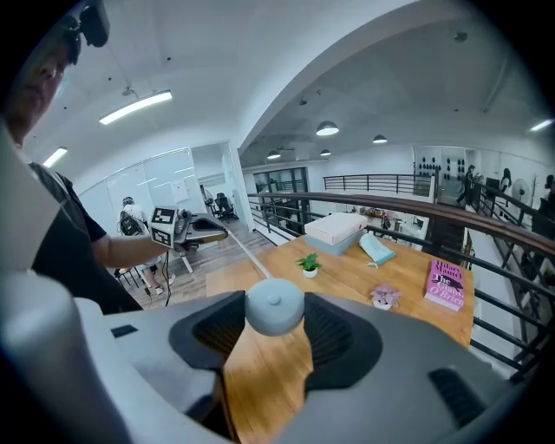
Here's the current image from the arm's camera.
- What's the z-distance of the round grey-blue tape measure case located at [274, 310] from the camera in centimeters?
- 9 cm or so.
- The round grey-blue tape measure case located at [274, 310] and pixel [368, 183]: distance in centimeters?
- Around 672 cm.
- depth from camera for pixel [188, 137]
[centimeters]
- 217 cm or so.
- Less than 100 cm from the camera: is that where pixel [192, 182] is? (yes/no)
- No
- If I'm looking through this camera, how far away is pixel [293, 147] in centimeters?
- That's 486 cm.
- Find the real distance, not the image one, between pixel [188, 137] and pixel [266, 150]. [centimeters]
- Just about 342 cm.
